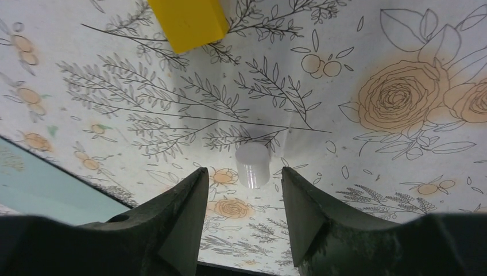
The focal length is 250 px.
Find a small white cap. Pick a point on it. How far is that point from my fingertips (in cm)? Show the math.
Where the fingertips would meet: pixel (244, 171), depth: about 14.9 cm
Small white cap: pixel (252, 157), depth: about 15.1 cm
Forward = object depth - fingertip depth = 15.1 - 14.9 = 0.2 cm
Right of the fingertips: about 0.5 cm
Down from the fingertips: about -0.8 cm
Straight-line distance = sqrt(forward^2 + right^2 + down^2) = sqrt(0.2^2 + 0.5^2 + (-0.8)^2) = 1.0 cm
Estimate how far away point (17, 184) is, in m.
0.216
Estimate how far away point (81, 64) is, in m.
0.134
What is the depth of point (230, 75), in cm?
12.7
